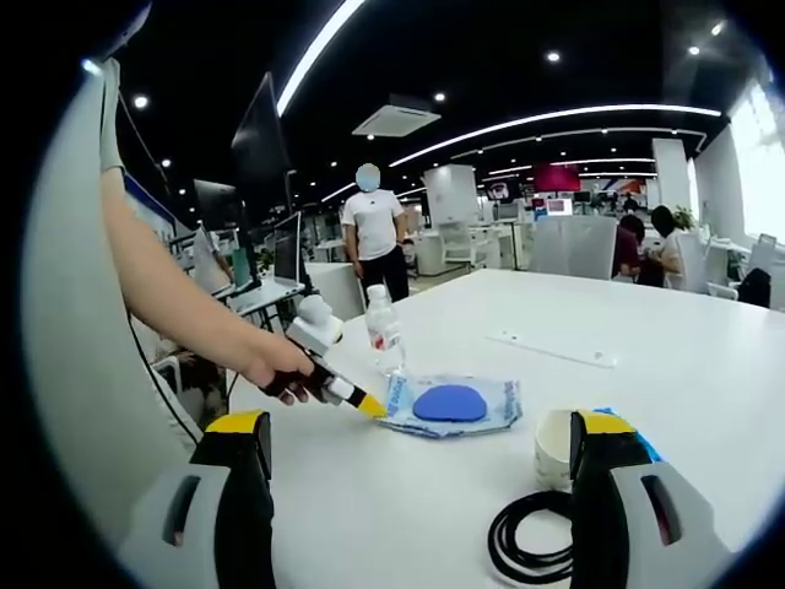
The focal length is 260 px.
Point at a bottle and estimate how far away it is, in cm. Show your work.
Position in the image: (383, 322)
Opposite edges: (369, 332), (399, 325)
Apparent size = √((399 − 369)² + (332 − 325)²) = 31 px
Physical size ≈ 5.6 cm
Depth = focal length × physical size / apparent size = 260 × 5.6 / 31 = 47.0 cm
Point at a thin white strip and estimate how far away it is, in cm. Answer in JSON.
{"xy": [429, 150], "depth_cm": 444.5}
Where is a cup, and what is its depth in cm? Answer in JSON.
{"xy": [552, 435], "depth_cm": 24.0}
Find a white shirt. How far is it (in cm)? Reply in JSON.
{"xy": [372, 211], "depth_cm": 185.9}
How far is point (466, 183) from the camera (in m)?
4.820
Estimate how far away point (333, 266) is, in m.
2.210
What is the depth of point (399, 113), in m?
2.559
